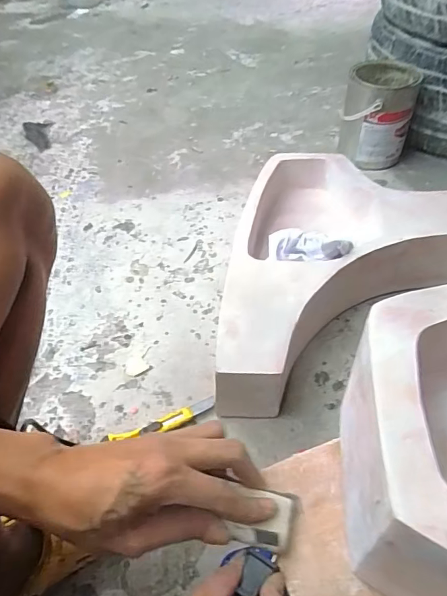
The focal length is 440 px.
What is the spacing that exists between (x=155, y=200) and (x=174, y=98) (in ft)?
2.04

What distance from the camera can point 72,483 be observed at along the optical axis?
278mm

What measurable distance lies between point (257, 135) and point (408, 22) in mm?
465

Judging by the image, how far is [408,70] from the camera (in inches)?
41.86

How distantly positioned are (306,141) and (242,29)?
43.27 inches

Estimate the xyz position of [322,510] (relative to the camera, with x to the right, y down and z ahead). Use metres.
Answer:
(0.076, 0.163, 0.335)

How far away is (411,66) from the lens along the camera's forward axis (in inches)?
41.73

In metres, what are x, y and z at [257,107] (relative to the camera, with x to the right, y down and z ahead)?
(0.108, -0.603, 1.387)

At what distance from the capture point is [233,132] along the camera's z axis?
4.372ft

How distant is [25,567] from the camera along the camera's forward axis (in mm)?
497

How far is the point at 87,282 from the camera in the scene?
2.931 ft

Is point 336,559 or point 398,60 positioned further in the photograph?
point 398,60

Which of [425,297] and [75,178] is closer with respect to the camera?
[425,297]

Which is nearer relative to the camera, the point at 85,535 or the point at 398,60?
the point at 85,535

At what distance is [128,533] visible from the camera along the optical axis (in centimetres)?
27.6

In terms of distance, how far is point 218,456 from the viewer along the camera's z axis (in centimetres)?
29.9

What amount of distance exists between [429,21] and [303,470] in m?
1.07

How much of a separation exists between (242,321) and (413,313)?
0.36 m

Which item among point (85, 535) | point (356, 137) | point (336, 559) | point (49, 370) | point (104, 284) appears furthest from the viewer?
point (356, 137)

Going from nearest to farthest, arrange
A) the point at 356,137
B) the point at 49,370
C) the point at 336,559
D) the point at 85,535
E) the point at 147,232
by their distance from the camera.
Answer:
the point at 85,535, the point at 336,559, the point at 49,370, the point at 147,232, the point at 356,137

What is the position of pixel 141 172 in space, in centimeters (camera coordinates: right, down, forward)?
(-21.9, -33.6, 117.0)

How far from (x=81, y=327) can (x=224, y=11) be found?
2113 millimetres

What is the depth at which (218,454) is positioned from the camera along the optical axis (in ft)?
0.98
